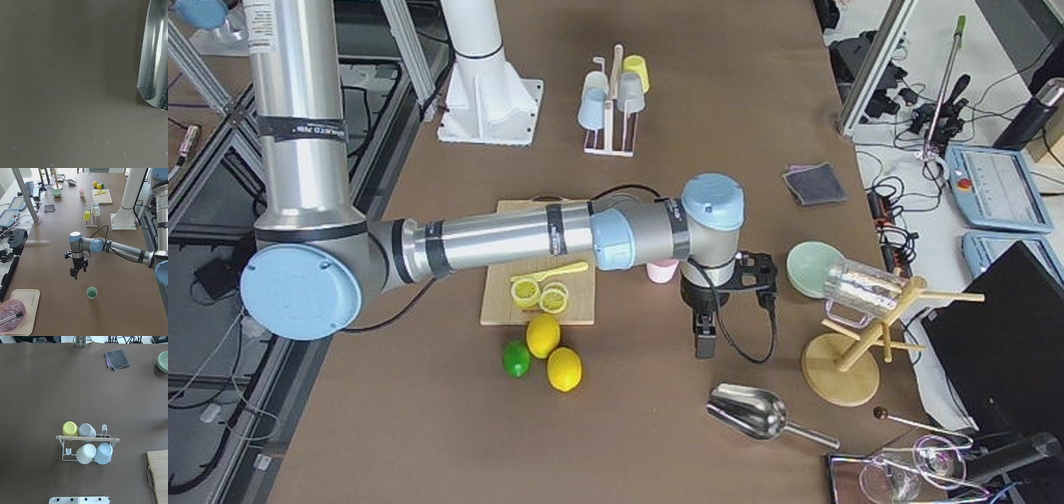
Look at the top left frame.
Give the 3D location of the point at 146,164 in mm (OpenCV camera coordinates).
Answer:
(59, 75, 351)

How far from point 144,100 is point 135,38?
0.059m

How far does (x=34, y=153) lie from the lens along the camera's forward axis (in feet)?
1.163

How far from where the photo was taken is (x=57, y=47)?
35.2 cm

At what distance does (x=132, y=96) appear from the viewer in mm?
350

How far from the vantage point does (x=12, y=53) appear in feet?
1.160

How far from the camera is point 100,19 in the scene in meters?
0.350

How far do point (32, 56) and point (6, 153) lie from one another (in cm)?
9.1

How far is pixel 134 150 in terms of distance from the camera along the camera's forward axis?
0.351 metres

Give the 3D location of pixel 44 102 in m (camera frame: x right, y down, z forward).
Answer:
(-0.036, 0.016, 0.353)

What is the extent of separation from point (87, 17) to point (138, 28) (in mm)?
50

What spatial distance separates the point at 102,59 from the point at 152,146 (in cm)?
9.5

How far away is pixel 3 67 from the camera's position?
35.4 centimetres

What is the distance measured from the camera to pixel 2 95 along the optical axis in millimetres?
355

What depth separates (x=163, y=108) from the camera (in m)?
0.341

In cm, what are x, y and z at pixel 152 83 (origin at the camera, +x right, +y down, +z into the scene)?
(6.1, 0.0, 32.8)

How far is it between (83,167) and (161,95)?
0.098 m

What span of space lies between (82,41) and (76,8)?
3.2cm
